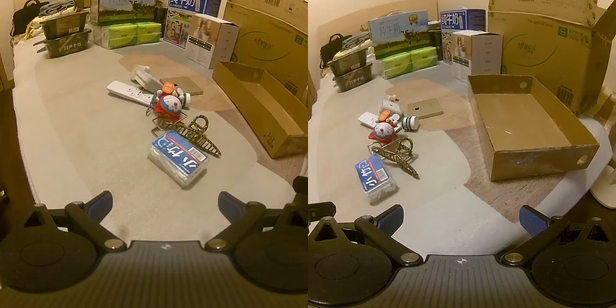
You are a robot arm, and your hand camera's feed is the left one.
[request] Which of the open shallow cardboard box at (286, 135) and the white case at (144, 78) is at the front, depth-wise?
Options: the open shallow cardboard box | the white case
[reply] the open shallow cardboard box
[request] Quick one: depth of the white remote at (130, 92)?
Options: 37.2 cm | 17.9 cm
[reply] 37.2 cm
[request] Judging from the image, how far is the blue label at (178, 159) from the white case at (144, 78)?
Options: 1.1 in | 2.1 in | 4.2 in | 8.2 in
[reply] 8.2 in
